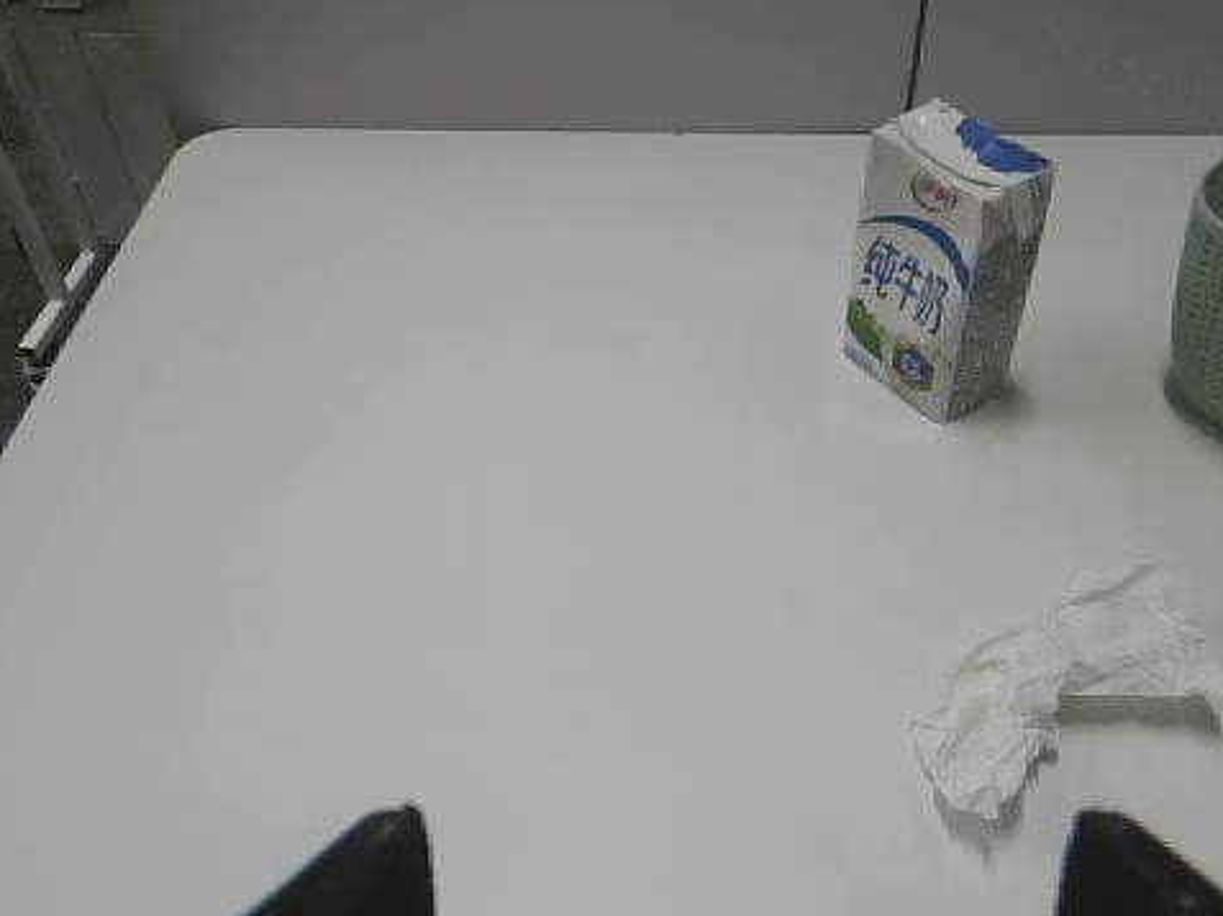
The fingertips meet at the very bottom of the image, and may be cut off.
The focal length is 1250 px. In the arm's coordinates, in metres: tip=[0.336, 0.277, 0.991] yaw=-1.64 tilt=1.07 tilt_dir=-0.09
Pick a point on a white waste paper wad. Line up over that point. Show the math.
White waste paper wad: at (1114, 640)
Where the gripper would land: below the image
Offset right in the image ≈ 0.139 m
Offset up in the image ≈ 0.209 m
Image right, in the arm's axes = (cos(yaw), sin(yaw)) = (cos(-1.64), sin(-1.64)) = (-0.069, -0.998)
Image up, in the arm's axes = (-sin(yaw), cos(yaw)) = (0.998, -0.069)
Move = offset right × image right + offset up × image up = 0.139 × (-0.069, -0.998) + 0.209 × (0.998, -0.069) = (0.199, -0.153) m
Goal = tip + move = (0.336, 0.277) + (0.199, -0.153) = (0.535, 0.124) m
Length of the move = √(0.199² + (-0.153)²) = 0.251 m
Already lined up (within 0.02 m)? 0.251 ≥ 0.02, so no
